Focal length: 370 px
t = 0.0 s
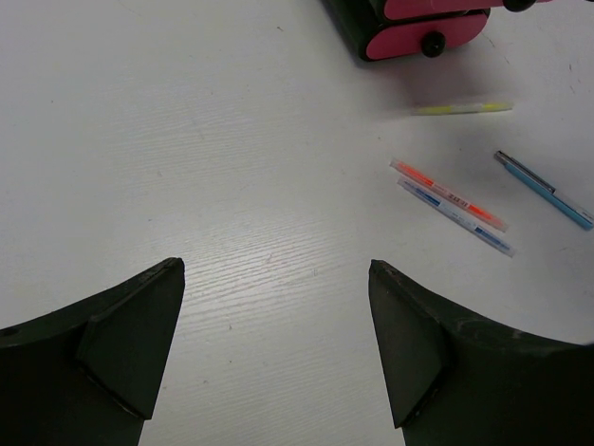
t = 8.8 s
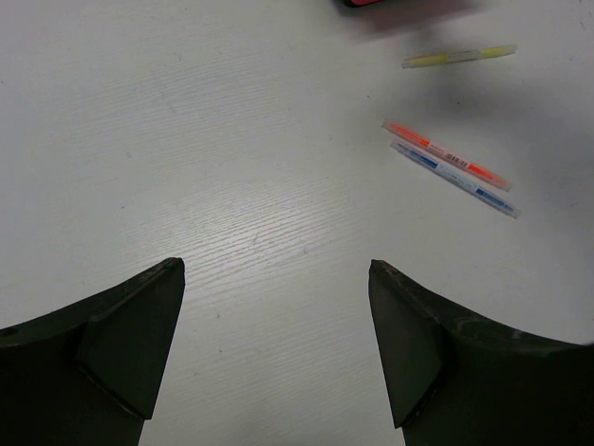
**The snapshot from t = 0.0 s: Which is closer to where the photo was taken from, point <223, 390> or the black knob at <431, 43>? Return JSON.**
{"result": "point <223, 390>"}

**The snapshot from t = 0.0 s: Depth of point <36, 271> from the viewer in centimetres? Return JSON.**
{"result_cm": 33.0}

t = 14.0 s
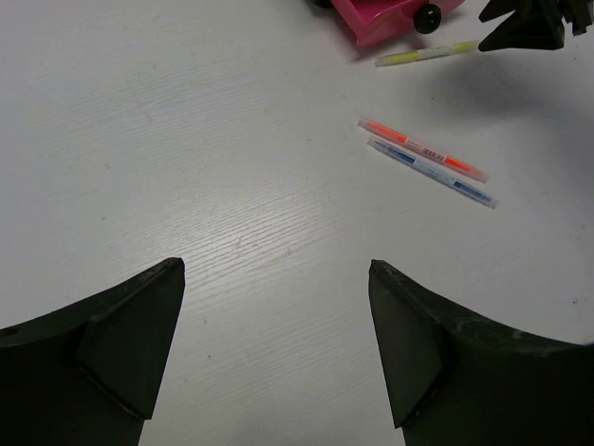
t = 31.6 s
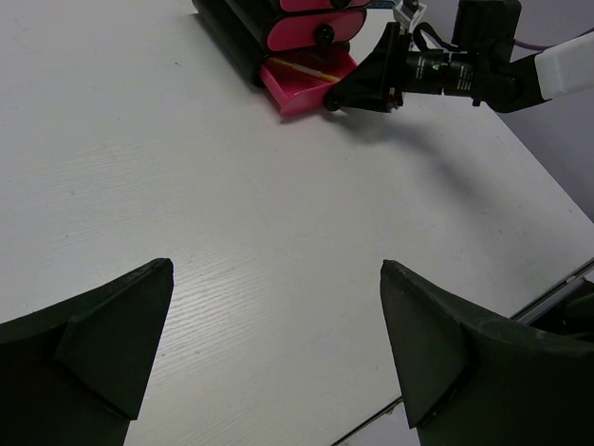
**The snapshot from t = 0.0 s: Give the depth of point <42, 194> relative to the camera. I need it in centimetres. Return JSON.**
{"result_cm": 35.6}

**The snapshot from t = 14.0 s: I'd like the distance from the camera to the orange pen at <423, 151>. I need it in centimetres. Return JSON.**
{"result_cm": 40.4}

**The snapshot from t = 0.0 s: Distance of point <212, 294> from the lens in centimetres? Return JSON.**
{"result_cm": 35.0}

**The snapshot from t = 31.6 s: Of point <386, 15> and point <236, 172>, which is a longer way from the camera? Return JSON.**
{"result": "point <386, 15>"}

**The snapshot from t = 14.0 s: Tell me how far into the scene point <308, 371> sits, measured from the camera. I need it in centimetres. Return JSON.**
{"result_cm": 32.5}

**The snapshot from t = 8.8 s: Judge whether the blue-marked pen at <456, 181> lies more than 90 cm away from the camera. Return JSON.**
{"result": false}

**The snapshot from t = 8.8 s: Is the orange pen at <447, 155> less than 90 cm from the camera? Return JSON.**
{"result": true}

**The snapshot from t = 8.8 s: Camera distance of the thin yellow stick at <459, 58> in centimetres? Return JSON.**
{"result_cm": 44.4}

